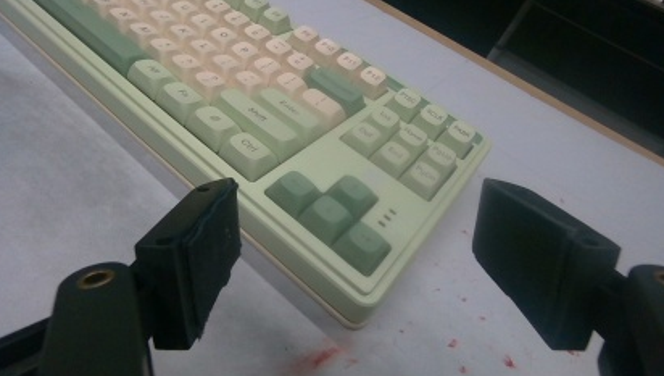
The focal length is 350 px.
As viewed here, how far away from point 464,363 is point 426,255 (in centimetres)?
5.4

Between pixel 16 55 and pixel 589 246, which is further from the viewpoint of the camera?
pixel 16 55

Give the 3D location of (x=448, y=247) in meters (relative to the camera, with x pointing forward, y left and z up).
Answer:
(0.196, -0.065, -0.033)

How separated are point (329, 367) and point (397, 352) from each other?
3.1 centimetres

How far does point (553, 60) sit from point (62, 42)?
63.52 inches

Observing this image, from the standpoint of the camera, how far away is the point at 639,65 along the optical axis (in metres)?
1.239

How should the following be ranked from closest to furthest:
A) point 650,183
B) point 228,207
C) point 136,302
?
point 136,302 → point 228,207 → point 650,183

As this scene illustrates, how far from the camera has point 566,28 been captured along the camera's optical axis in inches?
51.29

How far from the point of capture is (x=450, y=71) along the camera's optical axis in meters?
0.363

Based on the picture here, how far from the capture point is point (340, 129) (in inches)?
7.68

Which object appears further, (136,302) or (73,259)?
(73,259)

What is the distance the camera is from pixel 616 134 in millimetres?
405

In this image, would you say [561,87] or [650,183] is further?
[561,87]

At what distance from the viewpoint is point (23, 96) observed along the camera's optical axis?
0.180m

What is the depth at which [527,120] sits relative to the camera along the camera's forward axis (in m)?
0.341

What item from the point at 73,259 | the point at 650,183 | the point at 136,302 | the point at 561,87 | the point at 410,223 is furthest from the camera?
the point at 561,87

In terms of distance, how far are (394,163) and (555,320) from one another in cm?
11.6

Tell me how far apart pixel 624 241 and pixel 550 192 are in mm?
58

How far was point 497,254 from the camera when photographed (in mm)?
89

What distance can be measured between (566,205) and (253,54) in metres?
0.246

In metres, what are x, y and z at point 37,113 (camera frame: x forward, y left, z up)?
(0.174, 0.148, 0.037)

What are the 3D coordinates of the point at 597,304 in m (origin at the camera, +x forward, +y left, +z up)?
(0.069, -0.052, -0.023)

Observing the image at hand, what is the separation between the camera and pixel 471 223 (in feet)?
0.704
